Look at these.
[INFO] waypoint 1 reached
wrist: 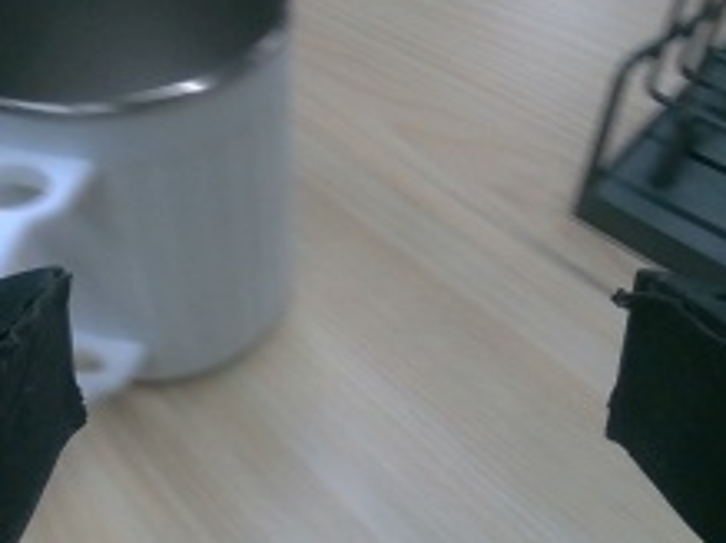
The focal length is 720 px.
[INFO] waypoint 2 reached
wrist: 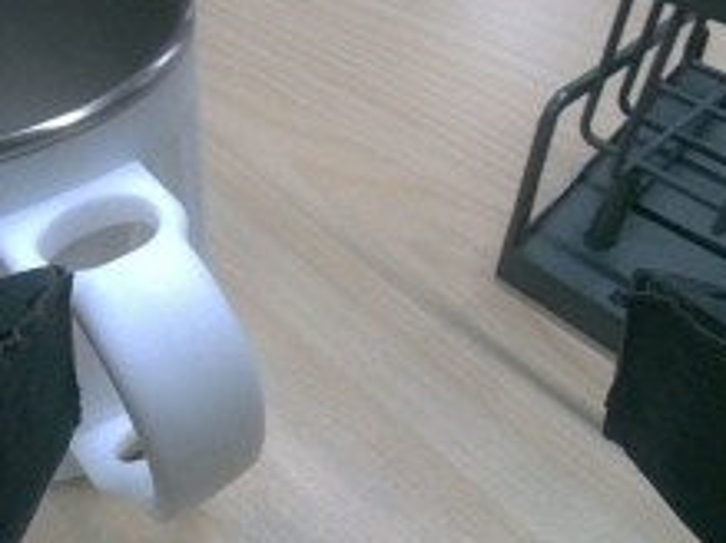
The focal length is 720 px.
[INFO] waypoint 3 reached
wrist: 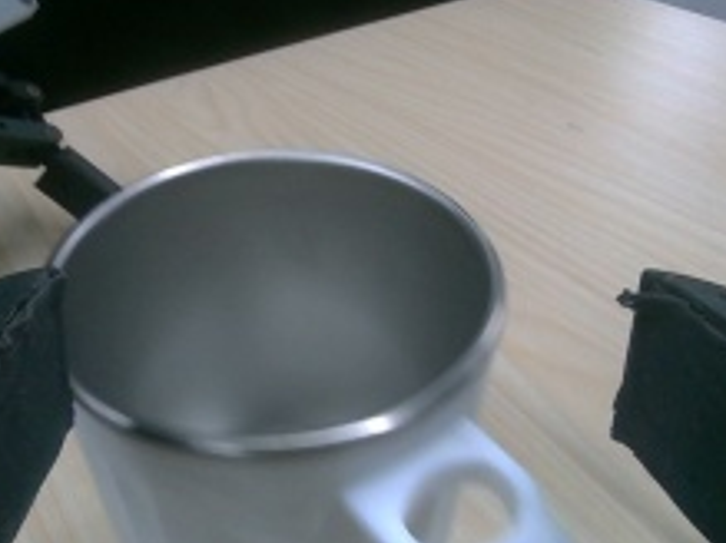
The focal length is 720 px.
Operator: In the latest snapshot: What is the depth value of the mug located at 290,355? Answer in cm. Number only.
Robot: 18.7
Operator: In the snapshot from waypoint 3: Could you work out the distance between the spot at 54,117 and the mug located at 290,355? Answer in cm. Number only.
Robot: 27.9
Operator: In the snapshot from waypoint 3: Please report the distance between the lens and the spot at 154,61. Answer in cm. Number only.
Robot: 86.9
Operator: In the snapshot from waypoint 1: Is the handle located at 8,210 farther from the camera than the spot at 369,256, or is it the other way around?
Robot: spot at 369,256
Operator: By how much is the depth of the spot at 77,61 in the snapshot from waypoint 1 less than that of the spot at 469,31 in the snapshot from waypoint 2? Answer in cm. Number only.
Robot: 15.8
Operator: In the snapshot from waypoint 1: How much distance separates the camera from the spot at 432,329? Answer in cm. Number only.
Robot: 23.4
